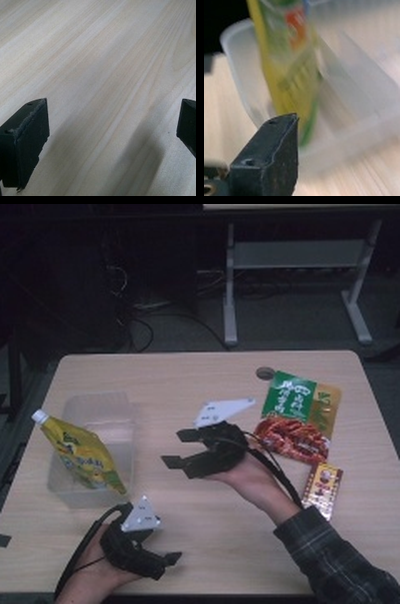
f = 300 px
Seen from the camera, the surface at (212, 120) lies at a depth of thirty-five centimetres.
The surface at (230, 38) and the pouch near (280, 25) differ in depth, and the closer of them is the pouch near (280, 25).
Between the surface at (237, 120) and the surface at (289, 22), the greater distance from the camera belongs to the surface at (237, 120).
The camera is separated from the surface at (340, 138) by twenty-three centimetres.
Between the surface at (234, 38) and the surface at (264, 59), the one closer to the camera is the surface at (264, 59).
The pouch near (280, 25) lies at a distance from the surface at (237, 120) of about seventeen centimetres.
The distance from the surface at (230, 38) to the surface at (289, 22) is ten centimetres.
